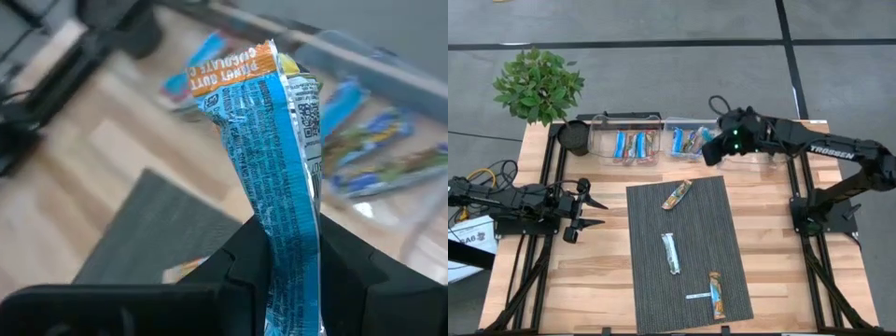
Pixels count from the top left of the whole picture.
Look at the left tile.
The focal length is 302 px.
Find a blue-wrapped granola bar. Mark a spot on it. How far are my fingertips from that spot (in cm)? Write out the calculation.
Where the fingertips would meet: at (287, 221), depth ~ 10.9 cm
Blue-wrapped granola bar: at (272, 149), depth ~ 7.9 cm
Forward = object depth - fingertip depth = 7.9 - 10.9 = -3.0 cm
Right of the fingertips ~ -0.7 cm
Down from the fingertips ~ -2.4 cm
Total distance = sqrt(forward**2 + right**2 + down**2) = sqrt((-3.0)**2 + (-0.7)**2 + (-2.4)**2) = 3.9 cm
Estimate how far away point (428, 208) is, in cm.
31.5
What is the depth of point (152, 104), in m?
0.47
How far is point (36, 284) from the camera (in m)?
0.42
